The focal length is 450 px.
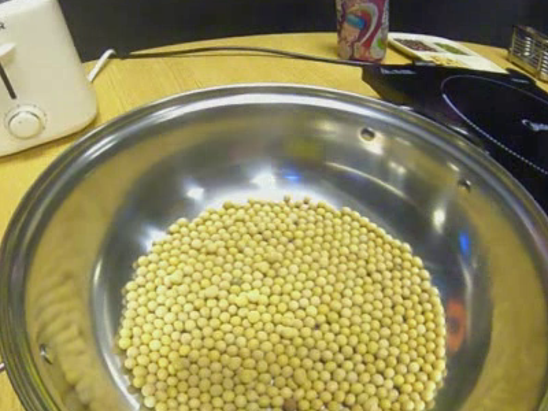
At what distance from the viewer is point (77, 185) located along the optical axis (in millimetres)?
206

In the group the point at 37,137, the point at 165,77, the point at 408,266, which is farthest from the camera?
the point at 165,77

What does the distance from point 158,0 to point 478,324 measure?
0.58 metres

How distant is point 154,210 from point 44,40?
0.643 feet

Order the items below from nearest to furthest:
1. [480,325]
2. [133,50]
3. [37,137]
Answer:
[480,325] → [37,137] → [133,50]

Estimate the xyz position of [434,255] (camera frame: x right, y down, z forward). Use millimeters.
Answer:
(96, 26, 249)

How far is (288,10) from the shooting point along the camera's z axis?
2.103ft

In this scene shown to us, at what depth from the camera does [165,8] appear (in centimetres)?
56.9

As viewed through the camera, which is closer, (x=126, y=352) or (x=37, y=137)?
(x=126, y=352)

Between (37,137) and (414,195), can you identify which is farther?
(37,137)

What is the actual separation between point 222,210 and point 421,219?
0.397ft

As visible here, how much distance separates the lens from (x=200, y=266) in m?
0.23

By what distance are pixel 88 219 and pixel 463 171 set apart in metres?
0.21

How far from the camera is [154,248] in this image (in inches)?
9.31

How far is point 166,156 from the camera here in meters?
0.25

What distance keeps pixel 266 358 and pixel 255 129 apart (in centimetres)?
15.2

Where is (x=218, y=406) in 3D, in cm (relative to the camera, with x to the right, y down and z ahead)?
(-2.1, 10.0, 17.4)

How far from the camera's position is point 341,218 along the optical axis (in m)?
0.27

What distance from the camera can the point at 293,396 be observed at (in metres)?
0.18

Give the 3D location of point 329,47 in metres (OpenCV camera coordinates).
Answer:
(0.089, -0.244, 0.560)

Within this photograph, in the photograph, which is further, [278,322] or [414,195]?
[414,195]

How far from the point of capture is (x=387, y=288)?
0.23 meters

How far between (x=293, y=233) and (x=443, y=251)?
9.0 centimetres
